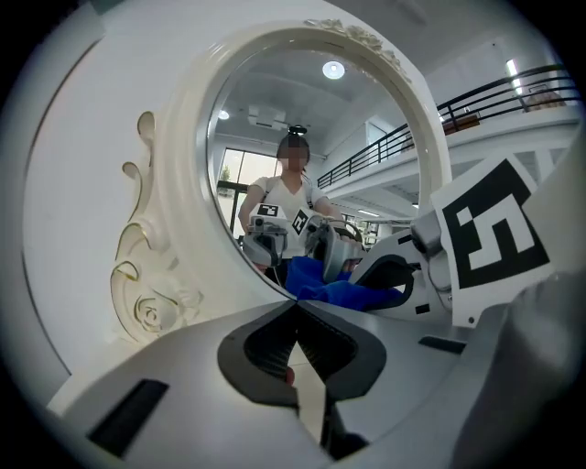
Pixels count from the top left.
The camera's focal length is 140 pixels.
Looking through the camera, pixel (177, 197) is about 103 millimeters away.
The distance from the camera to pixel (307, 310) comes out to 90 millimeters.
The distance from the camera to pixel (378, 301) comes out to 130 millimeters.
The distance between the lens and pixel (186, 131) is 98 millimeters.
From the lens, pixel (392, 238) is about 126 millimeters away.
